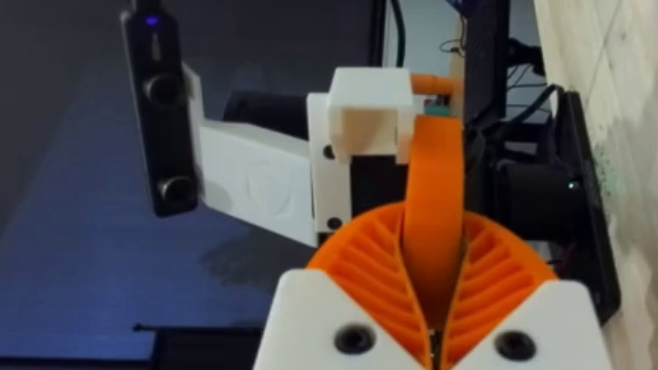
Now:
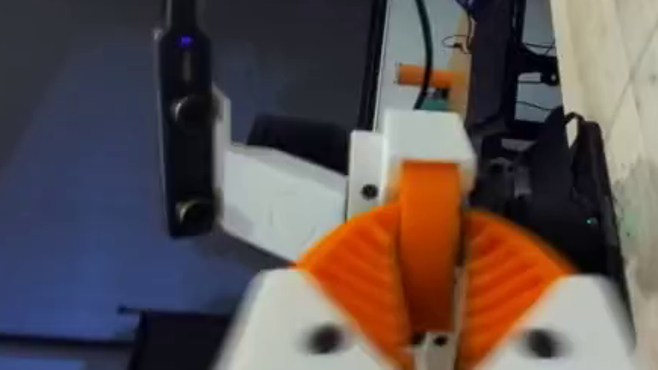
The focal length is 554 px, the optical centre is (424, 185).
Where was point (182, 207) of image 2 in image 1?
[163, 184]
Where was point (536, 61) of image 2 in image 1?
[525, 52]
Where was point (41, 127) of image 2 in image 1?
[53, 154]
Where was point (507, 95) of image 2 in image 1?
[498, 87]
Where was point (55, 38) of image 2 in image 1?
[63, 67]
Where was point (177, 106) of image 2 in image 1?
[149, 84]
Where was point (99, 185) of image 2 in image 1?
[111, 207]
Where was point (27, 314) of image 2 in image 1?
[47, 339]
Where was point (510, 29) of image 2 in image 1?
[497, 22]
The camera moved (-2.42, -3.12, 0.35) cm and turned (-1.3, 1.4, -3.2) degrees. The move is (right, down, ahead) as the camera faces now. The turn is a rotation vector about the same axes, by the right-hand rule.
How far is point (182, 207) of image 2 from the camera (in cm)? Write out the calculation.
Same point in image 1: (163, 184)
Lens distortion: small
Corrected for the turn = (163, 184) rotated by (1.3, -1.4, 3.2) degrees = (147, 156)
Disparity in y = 156 - 207 = -51 px
Pixels from centre = 156 - 185 = -29 px
Depth = (focal length * move down - pixels from centre * move ahead) / disparity = (554 * (-3.12) - (-29) * 0.35) / (-51) = (-1728.48 - (-10.15)) / (-51) = -1718.33 / (-51) = 33.7 cm
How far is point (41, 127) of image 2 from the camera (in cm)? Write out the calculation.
Same point in image 1: (53, 154)
Lens distortion: small
Corrected for the turn = (53, 154) rotated by (1.3, -1.4, 3.2) degrees = (35, 119)
Disparity in y = 119 - 127 = -8 px, too small to triangulate
Depth ≈ 227.0 cm
